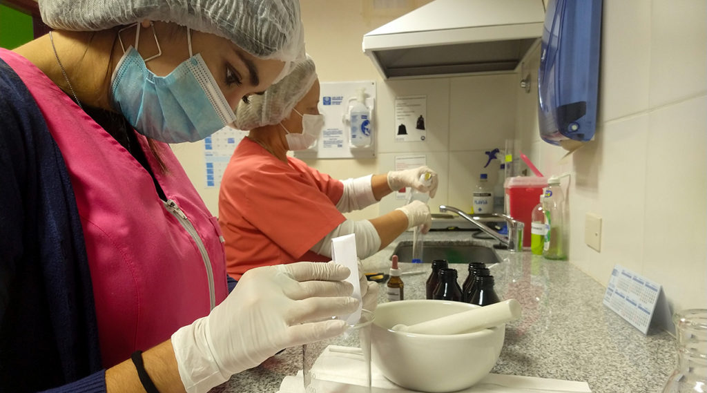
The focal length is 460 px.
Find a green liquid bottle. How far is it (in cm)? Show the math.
Location: (555, 221)
Edge pixels: (554, 177), (556, 259)
Span in pixels = √((556 − 554)² + (259 − 177)²) = 82 px
Real span ≈ 18.4 cm
Distance from the camera = focal length × real span / span in pixels = 460 × 18.4 / 82 = 103.2 cm
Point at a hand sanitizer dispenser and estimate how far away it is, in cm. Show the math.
Location: (360, 122)
Edge pixels: (360, 88), (360, 148)
Span in pixels = 148 − 88 = 60 px
Real span ≈ 21.4 cm
Distance from the camera = focal length × real span / span in pixels = 460 × 21.4 / 60 = 164.1 cm
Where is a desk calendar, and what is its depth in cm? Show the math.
Location: (632, 297)
Edge pixels: (614, 266), (650, 324)
Span in pixels = √((650 − 614)² + (324 − 266)²) = 68 px
Real span ≈ 9.7 cm
Distance from the camera = focal length × real span / span in pixels = 460 × 9.7 / 68 = 65.6 cm
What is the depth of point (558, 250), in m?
1.02
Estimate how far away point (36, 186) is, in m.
0.48
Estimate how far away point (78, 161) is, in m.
0.52
